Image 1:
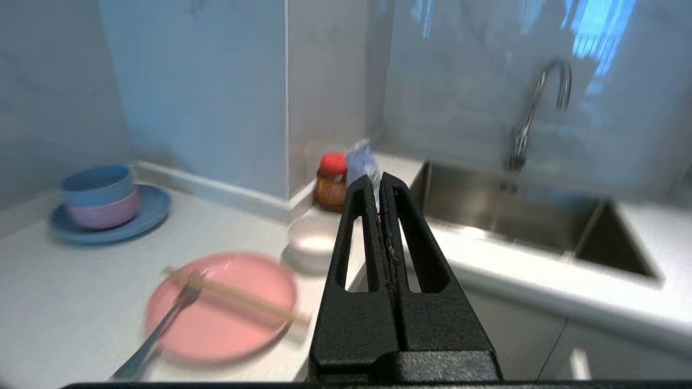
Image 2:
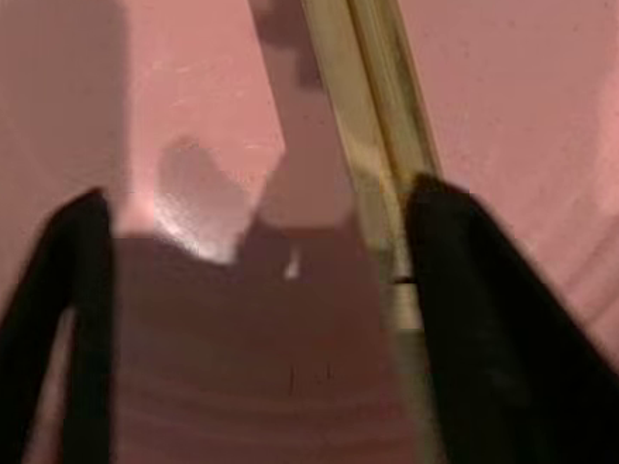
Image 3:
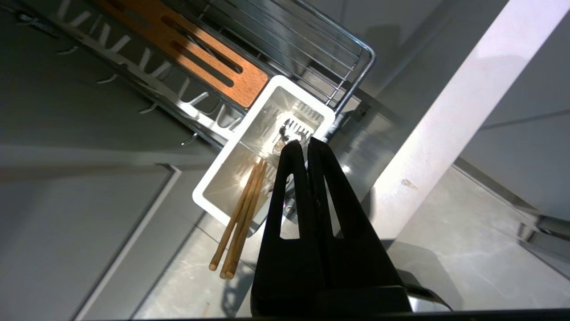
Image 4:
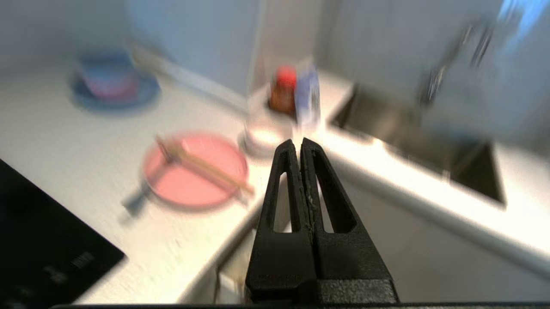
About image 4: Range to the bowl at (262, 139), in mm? Around 681 mm
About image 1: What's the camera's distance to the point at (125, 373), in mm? Around 415 mm
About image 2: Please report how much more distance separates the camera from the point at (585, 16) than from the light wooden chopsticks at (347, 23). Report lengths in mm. Around 34 mm
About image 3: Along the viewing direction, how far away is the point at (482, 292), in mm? Around 828 mm
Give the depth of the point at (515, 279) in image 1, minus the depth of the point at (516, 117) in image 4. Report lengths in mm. -365 mm
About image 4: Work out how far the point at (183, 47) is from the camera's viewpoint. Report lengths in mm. Around 773 mm
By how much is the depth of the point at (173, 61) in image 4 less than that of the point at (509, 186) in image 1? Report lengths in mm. 163 mm
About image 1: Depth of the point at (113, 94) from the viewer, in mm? Around 780 mm
